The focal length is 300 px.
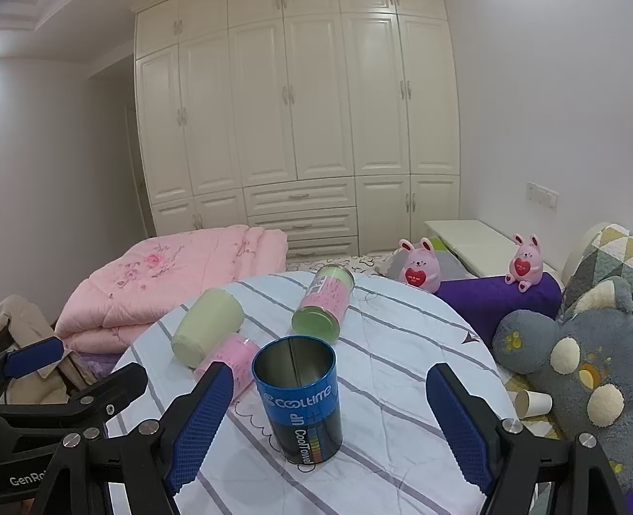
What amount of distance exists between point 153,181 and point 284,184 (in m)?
1.053

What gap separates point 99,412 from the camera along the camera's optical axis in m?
0.089

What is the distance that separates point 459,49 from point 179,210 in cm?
239.8

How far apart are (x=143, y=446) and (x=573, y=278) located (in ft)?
3.379

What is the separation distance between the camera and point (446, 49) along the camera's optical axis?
1.640m

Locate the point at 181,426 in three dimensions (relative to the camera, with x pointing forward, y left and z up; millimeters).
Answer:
(74, 42, -50)

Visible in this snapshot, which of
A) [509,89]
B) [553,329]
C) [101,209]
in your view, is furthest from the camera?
[101,209]

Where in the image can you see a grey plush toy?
(593, 368)

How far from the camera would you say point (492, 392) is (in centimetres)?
27.3

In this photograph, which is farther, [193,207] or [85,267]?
[85,267]

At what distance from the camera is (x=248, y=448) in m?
0.246

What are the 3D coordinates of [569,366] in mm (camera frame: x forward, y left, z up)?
(469, -593, -236)

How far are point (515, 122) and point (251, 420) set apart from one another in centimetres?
167.8

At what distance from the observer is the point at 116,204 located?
2.876 metres

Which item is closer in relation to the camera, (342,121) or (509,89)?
(509,89)

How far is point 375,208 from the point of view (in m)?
2.121

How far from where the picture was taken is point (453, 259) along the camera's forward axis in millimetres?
1288

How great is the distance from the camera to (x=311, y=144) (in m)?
1.966
